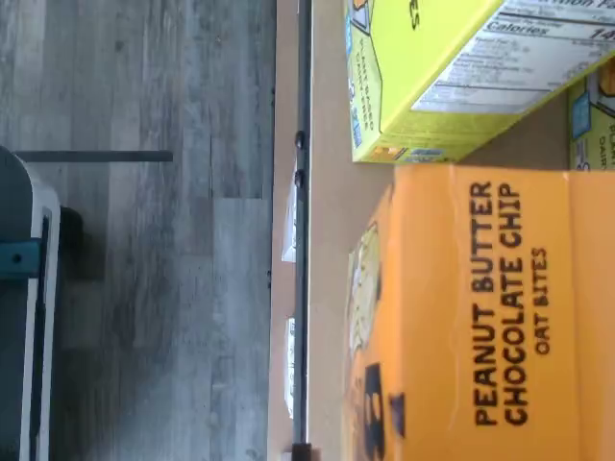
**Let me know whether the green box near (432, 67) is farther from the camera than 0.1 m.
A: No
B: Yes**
B

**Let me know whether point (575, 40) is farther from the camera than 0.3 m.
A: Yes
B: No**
B

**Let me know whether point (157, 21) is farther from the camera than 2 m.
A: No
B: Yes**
A

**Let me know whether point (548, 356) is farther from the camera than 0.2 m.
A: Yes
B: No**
B

